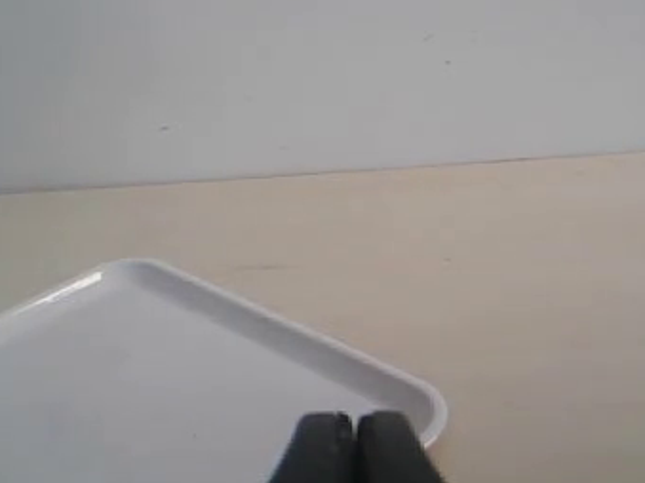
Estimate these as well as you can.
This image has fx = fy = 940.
Q: the camera and the point at (x=229, y=236) more than 400 mm apart?
(A) No
(B) Yes
A: B
Q: Distance of the point at (x=122, y=101) from the lens?
(A) 683 mm
(B) 443 mm
A: A
Q: Is the point at (x=389, y=270) at less than 240 mm from the camera?
(A) No
(B) Yes
A: A
Q: What is the distance between the point at (x=389, y=270) and the point at (x=122, y=101), measured point to point?
(A) 76 mm
(B) 244 mm
(C) 136 mm
A: B
Q: Tell me if the point at (x=554, y=147) is nearer to the camera than 1000 mm.
(A) Yes
(B) No
A: A
Q: What's the depth of the point at (x=124, y=103) in this frame?
(A) 684 mm
(B) 457 mm
(C) 1022 mm
(D) 306 mm
A: A
Q: How far is the point at (x=229, y=236) located from the point at (x=579, y=198)?
(A) 533 mm
(B) 114 mm
(C) 53 mm
(D) 247 mm
A: D
